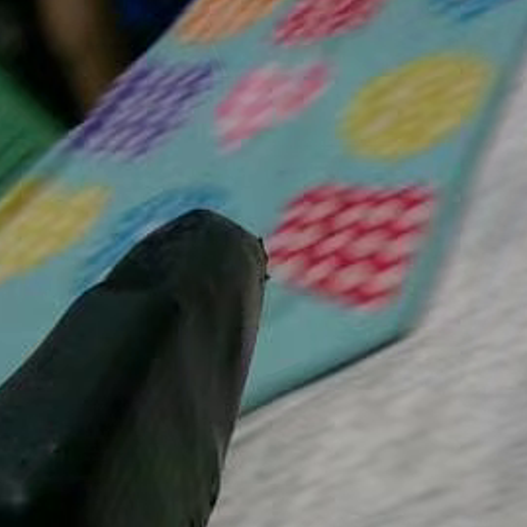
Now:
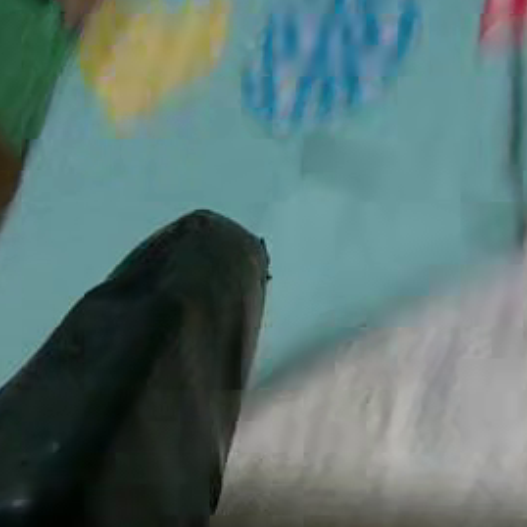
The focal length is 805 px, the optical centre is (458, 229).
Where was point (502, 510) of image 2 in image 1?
out of view
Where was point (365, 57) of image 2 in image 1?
hidden
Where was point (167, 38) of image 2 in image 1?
[52, 217]
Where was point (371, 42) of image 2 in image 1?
hidden
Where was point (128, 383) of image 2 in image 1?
on the gripper
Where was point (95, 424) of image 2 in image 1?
on the gripper
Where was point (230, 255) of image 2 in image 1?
on the gripper
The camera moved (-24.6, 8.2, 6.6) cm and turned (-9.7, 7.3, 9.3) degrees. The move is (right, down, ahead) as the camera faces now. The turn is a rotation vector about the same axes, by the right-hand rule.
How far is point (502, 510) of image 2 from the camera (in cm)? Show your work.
Same point in image 1: out of view, so can't triangulate
Depth ≈ 36.7 cm
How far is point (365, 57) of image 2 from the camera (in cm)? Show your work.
Same point in image 1: hidden, so can't triangulate
Depth ≈ 52.8 cm
